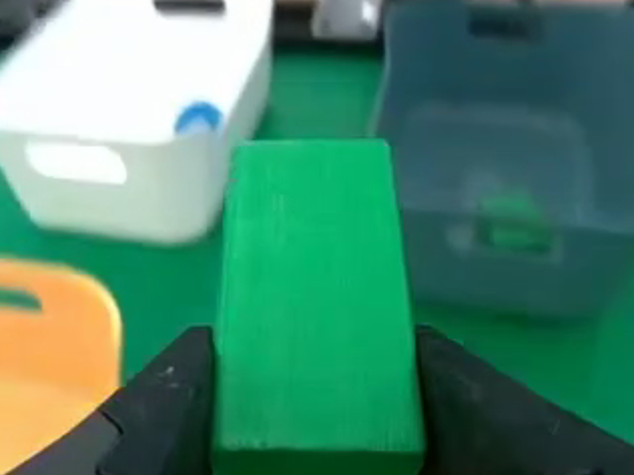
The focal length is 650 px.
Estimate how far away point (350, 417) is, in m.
0.09
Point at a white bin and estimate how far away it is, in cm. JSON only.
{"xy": [115, 107], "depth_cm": 45.9}
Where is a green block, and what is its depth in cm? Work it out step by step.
Pixel: (315, 429)
Opposite edges: (217, 322), (412, 322)
Apparent size = 412 − 217 = 195 px
True size ≈ 2.9 cm
Distance = focal length × true size ÷ apparent size = 650 × 2.9 ÷ 195 = 9.7 cm
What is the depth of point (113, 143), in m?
0.33
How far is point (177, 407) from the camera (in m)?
0.08
